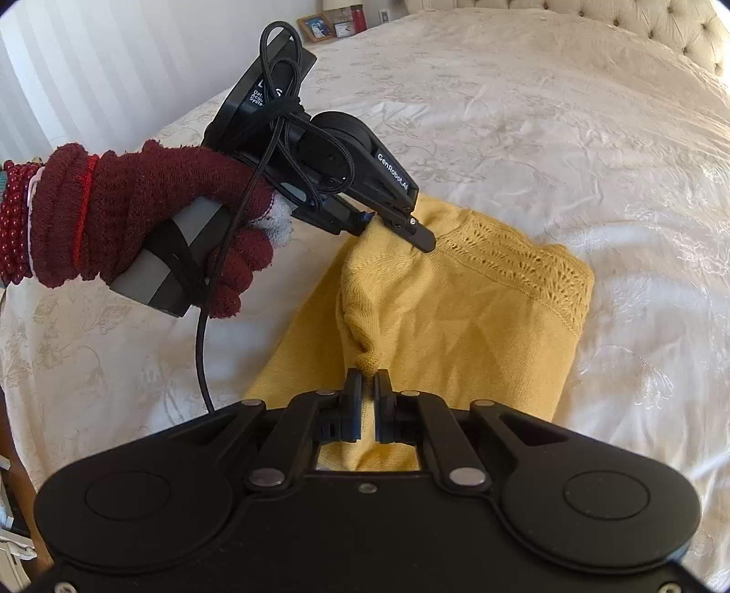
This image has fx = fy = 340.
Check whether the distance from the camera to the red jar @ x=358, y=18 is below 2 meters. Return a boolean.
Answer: True
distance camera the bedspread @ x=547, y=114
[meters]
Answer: Approximately 0.442 meters.
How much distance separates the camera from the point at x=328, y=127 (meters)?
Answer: The camera is 0.164 meters from the point at x=328, y=127.
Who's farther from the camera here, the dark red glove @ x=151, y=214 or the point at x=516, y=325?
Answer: The point at x=516, y=325 is further away.
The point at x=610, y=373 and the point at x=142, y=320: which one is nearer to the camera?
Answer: The point at x=610, y=373, it seems.
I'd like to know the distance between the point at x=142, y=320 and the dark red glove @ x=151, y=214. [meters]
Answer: Just about 0.229 meters.
